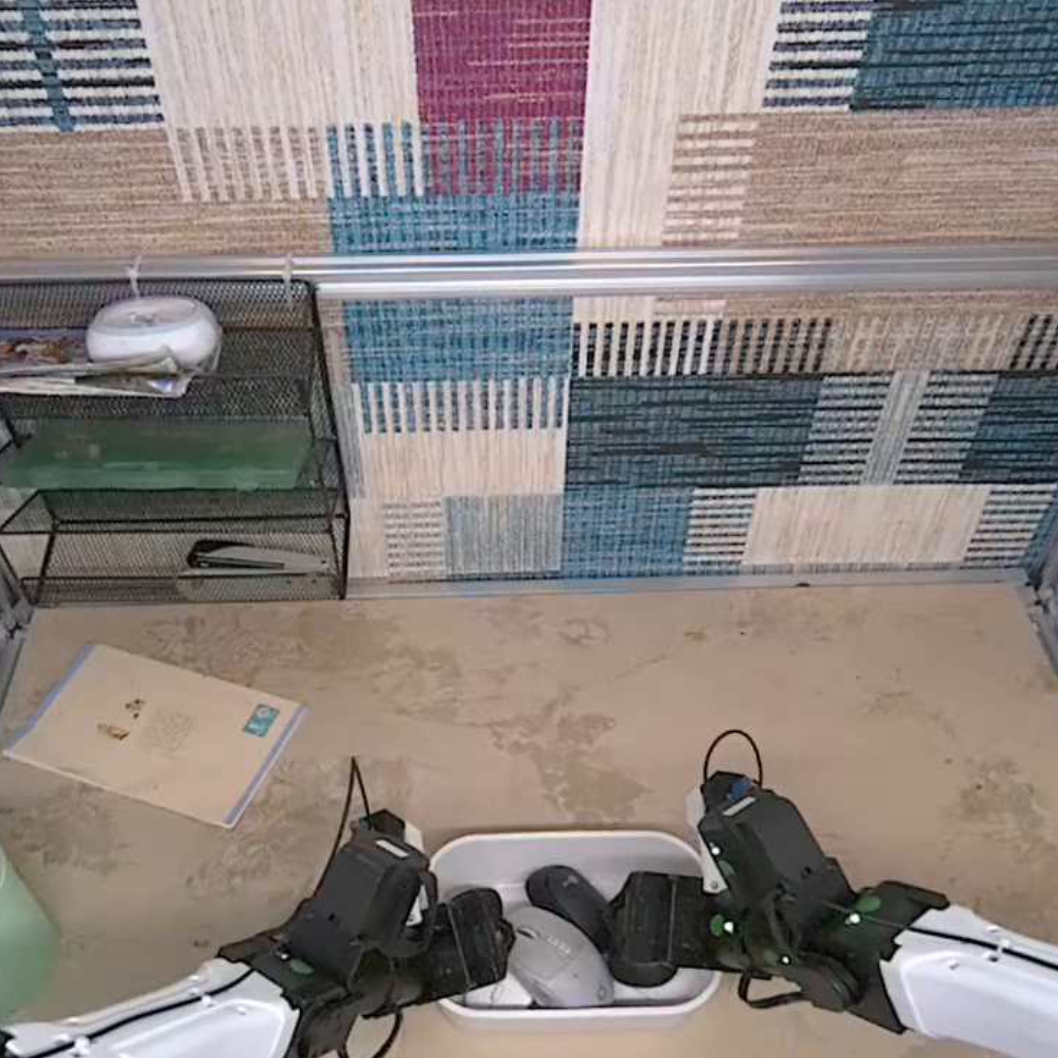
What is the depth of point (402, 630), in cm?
119.5
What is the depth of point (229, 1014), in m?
0.594
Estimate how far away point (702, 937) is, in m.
0.792
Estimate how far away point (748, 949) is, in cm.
74.4
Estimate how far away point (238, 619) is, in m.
1.202
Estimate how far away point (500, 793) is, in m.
1.053
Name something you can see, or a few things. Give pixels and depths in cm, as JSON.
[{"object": "beige booklet", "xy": [173, 740], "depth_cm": 109.7}]
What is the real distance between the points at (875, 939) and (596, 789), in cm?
45.4
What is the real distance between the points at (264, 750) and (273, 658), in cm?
12.7
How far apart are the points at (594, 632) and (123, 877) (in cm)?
54.1
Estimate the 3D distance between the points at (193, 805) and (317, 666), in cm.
20.7
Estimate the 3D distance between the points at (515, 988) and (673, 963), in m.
0.158
